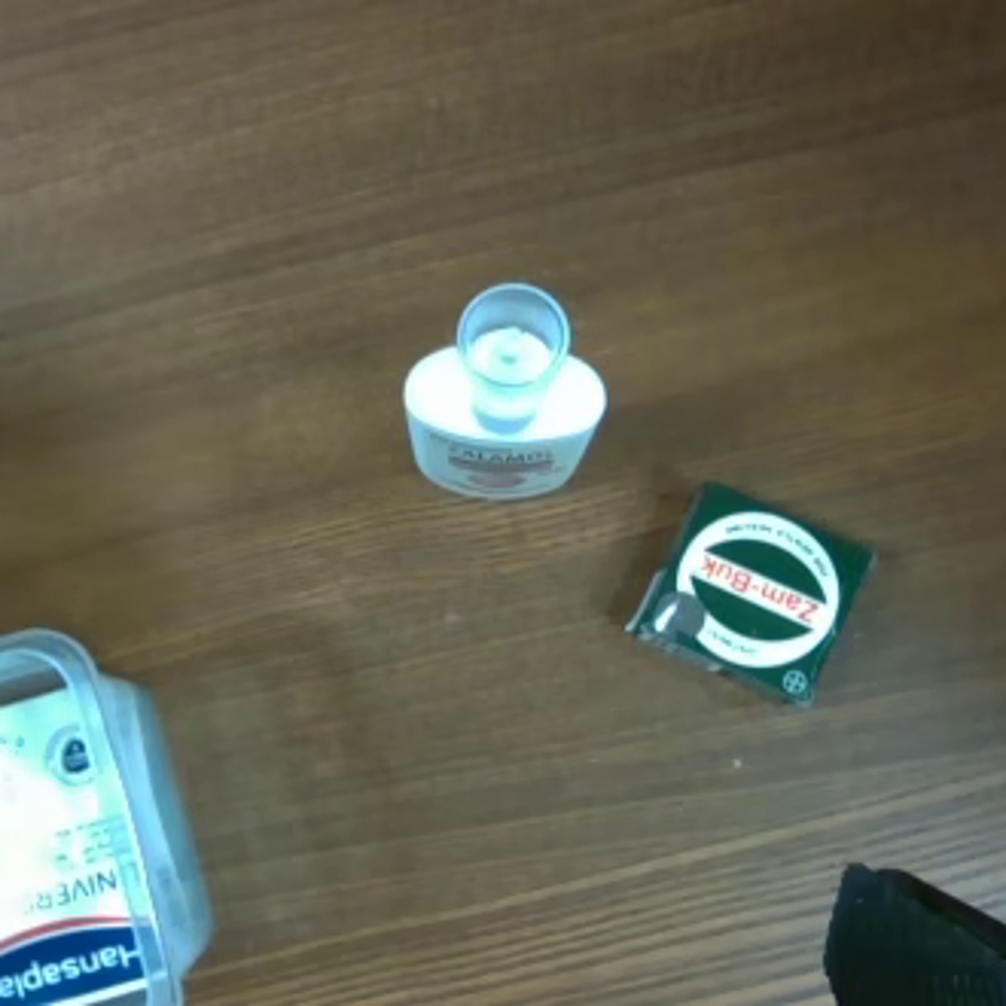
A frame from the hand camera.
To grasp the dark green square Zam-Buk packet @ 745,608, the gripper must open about 6 cm.
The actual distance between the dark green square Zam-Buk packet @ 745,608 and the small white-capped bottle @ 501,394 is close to 14 cm.
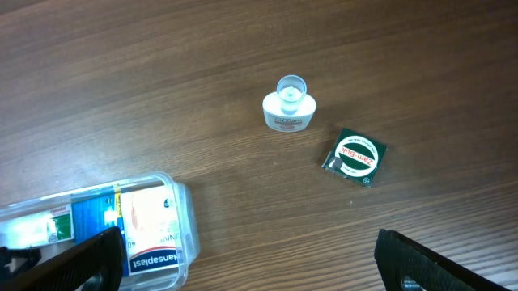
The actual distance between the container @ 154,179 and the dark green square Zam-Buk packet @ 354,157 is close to 30 cm.
